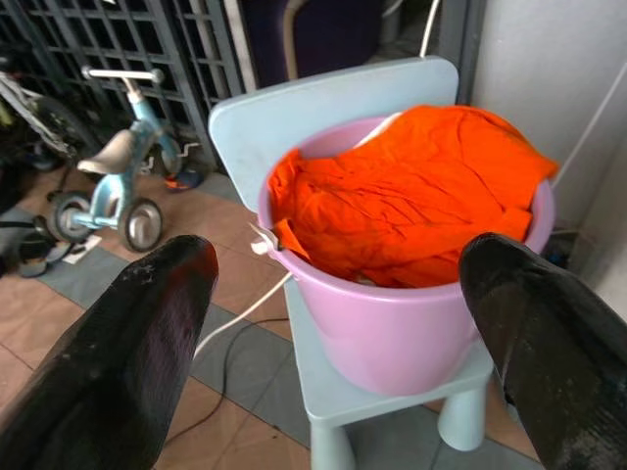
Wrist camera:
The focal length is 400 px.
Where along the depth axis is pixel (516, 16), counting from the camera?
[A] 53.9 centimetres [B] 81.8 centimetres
[B] 81.8 centimetres
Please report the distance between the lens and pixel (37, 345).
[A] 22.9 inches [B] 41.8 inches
[B] 41.8 inches
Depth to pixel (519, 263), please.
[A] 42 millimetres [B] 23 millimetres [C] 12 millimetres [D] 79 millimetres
[D] 79 millimetres
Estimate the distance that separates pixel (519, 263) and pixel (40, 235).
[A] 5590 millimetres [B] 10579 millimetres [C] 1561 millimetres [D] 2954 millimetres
[C] 1561 millimetres
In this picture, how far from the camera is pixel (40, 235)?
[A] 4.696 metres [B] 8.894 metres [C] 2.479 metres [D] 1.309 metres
[D] 1.309 metres
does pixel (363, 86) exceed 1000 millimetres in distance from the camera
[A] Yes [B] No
[B] No
